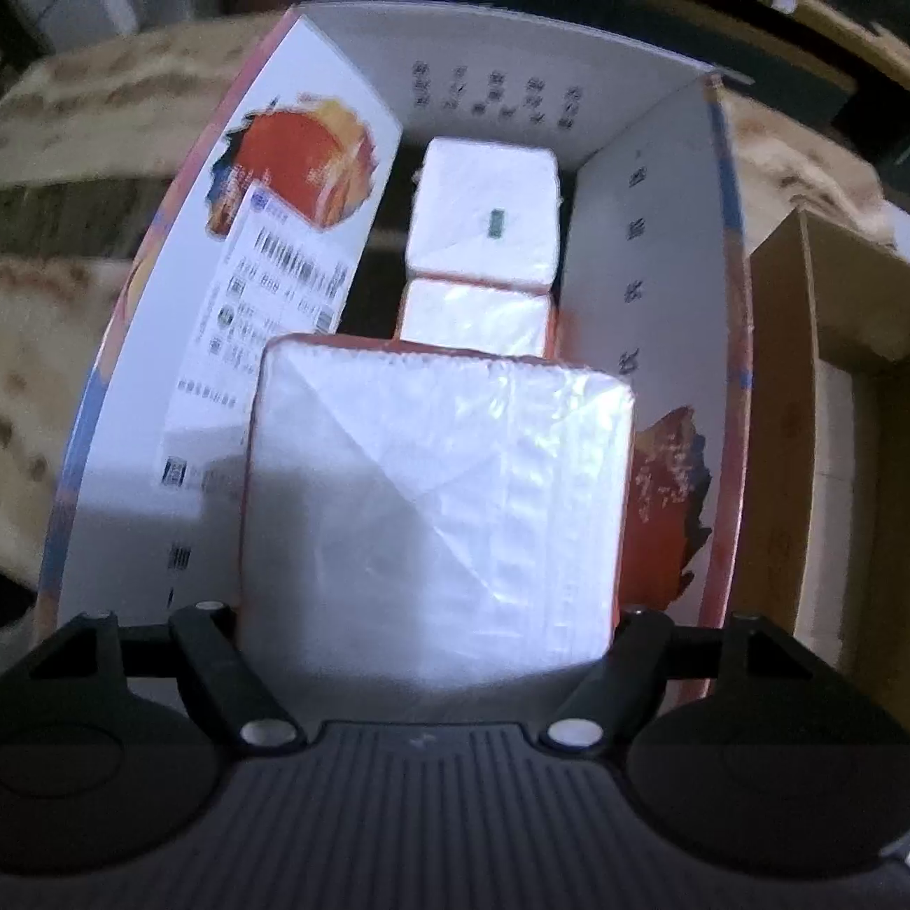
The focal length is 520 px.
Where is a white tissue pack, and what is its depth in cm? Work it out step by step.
Pixel: (437, 504)
Edge pixels: (243, 528), (618, 558)
Apparent span = √((618 − 243)² + (558 − 528)²) = 376 px
Real span ≈ 6.6 cm
Depth = focal length × real span ÷ apparent span = 520 × 6.6 ÷ 376 = 9.1 cm
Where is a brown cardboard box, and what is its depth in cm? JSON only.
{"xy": [856, 456], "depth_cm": 35.3}
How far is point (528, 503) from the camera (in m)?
0.09
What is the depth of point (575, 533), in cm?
8.8
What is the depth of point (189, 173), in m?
0.15
